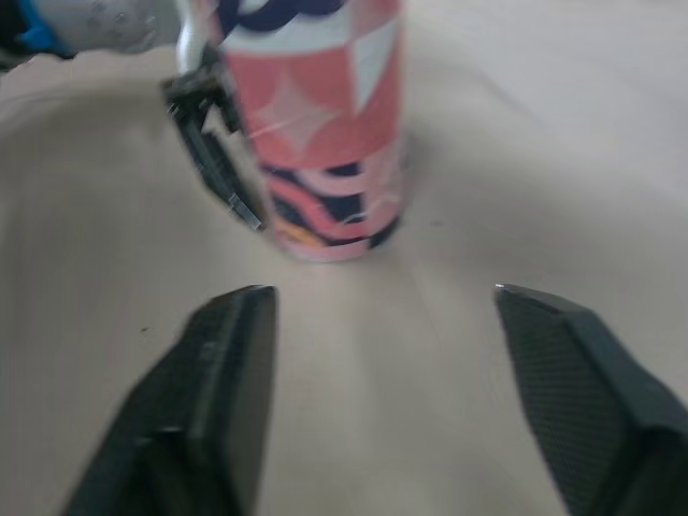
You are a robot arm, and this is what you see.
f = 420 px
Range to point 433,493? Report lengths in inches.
4.3 in.

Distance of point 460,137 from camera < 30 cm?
Yes.

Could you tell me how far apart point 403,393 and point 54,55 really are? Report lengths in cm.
29.7 cm.

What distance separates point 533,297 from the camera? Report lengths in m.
0.088 m.

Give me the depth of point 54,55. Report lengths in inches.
10.5 in.

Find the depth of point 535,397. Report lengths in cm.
8.3 cm.

